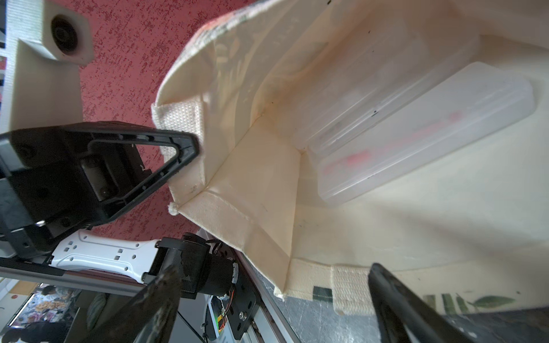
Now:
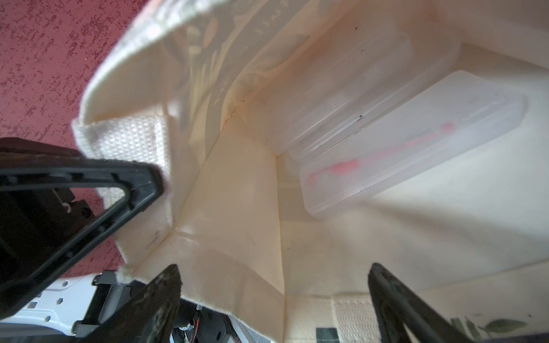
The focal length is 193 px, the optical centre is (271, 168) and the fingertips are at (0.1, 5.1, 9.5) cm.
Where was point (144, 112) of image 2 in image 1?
[189, 99]
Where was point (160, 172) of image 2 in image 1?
[197, 139]
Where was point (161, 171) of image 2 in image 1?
[198, 139]
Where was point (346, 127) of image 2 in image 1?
[362, 122]
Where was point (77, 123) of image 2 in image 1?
[154, 105]
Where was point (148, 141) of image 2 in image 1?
[190, 117]
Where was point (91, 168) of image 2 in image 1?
[158, 133]
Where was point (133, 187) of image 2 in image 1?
[181, 147]
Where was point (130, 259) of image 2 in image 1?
[177, 199]
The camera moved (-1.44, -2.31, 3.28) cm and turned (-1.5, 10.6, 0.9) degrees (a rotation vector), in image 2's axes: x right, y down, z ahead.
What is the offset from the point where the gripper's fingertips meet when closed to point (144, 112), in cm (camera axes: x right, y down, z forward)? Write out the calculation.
Match in image 1: (189, 99)
Lens distortion: small, but non-square pixels can throw off triangulation
Estimated depth ≈ 8.6 cm
Right of the camera ≈ -5.7 cm
Down from the camera ≈ -2.3 cm
Offset = (right, down, depth) - fingertips = (-5.7, -2.3, 8.6) - (0.1, 5.1, 9.5) = (-5.8, -7.4, -0.9) cm
Between the fingers? no
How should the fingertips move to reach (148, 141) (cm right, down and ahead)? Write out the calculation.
Match in image 1: (190, 117)
Lens distortion: small, but non-square pixels can throw off triangulation
Estimated depth ≈ 8.6 cm
Right of the camera = (x - centre x) * depth / focal length = (148 - 271) * 8.6 / 193 = -5.5 cm
Down from the camera = (y - centre y) * depth / focal length = (141 - 168) * 8.6 / 193 = -1.2 cm
Offset = (right, down, depth) - fingertips = (-5.5, -1.2, 8.6) - (0.1, 5.1, 9.5) = (-5.6, -6.3, -0.9) cm
Between the fingers? no
